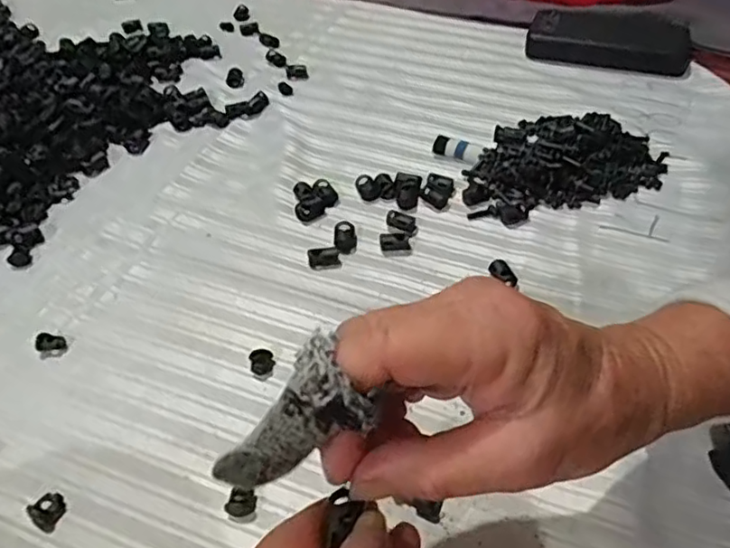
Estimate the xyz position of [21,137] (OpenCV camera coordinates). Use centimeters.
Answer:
(-25.5, -10.3, 50.2)

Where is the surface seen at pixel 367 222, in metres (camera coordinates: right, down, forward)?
(0.004, -0.037, 0.442)

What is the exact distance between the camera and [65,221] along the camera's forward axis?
46.4 cm

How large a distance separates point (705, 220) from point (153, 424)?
37.1 centimetres

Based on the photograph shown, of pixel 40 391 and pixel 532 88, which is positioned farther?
pixel 532 88

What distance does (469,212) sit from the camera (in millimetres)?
438

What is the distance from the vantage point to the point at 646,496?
0.921 feet

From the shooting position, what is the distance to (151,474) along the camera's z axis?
325mm

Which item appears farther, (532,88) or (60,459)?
(532,88)

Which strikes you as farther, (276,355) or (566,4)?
(566,4)

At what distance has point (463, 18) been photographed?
642 millimetres

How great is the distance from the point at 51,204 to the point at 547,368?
0.407 m

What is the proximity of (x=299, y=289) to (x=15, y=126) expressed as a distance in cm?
27.6

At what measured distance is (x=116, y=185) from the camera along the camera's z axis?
1.605 feet

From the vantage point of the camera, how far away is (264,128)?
20.92 inches

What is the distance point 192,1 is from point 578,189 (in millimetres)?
515

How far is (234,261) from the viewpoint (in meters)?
0.422

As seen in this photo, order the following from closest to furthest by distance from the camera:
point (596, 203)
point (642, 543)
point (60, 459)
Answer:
point (642, 543) < point (60, 459) < point (596, 203)

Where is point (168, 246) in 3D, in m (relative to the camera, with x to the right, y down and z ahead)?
(-0.130, -0.019, 0.438)

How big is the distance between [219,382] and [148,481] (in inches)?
2.46

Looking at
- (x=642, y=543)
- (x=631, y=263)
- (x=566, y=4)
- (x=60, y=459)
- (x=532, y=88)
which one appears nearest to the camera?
(x=642, y=543)

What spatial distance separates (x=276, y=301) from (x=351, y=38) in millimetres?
362

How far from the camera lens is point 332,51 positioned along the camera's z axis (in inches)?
24.73
